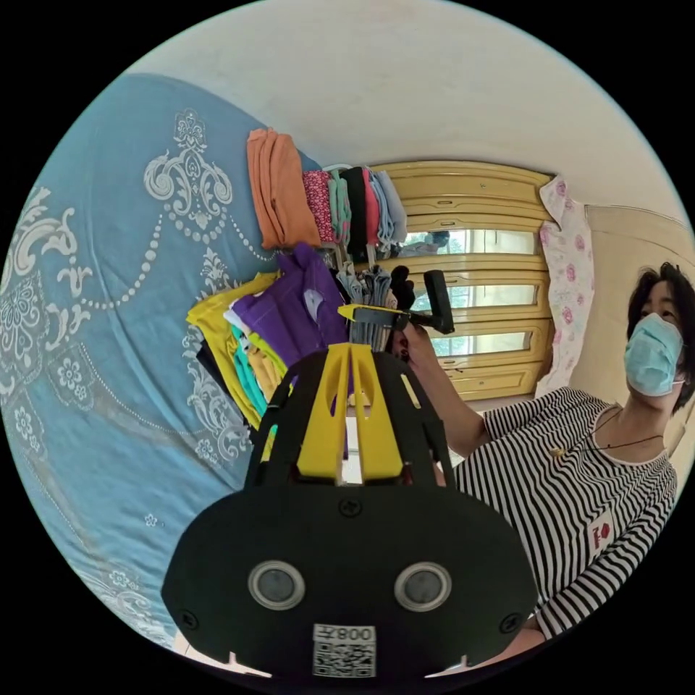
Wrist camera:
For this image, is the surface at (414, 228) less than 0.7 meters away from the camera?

no

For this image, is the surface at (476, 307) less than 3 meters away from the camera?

yes

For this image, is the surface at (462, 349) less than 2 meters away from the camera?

yes

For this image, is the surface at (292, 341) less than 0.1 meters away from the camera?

no

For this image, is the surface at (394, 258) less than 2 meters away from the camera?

yes

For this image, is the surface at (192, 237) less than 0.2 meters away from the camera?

no

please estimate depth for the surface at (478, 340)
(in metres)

Around 1.46 meters.

